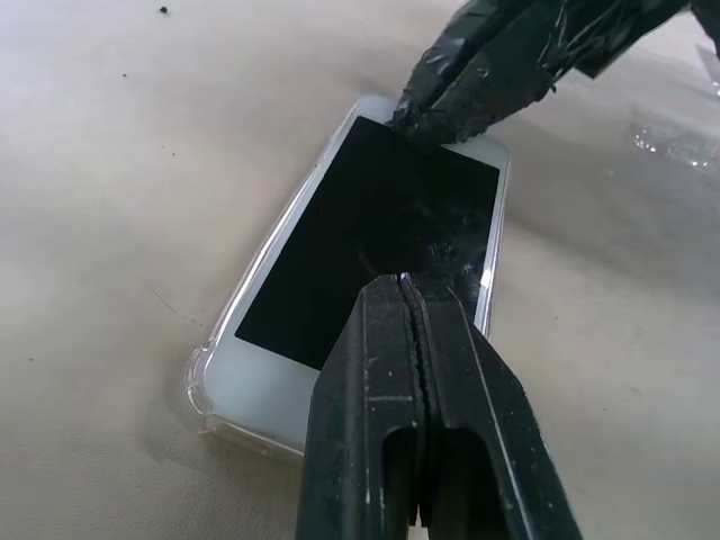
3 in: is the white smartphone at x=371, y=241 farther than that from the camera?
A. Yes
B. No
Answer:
A
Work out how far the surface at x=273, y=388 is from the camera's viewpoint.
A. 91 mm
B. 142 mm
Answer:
A
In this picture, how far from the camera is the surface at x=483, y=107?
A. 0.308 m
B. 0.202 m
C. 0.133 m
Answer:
C
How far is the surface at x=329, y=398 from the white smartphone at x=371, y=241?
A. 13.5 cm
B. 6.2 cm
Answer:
B
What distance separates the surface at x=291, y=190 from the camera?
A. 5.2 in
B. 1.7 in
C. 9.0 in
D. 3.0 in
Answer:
A
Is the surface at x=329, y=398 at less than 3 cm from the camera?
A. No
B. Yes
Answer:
A
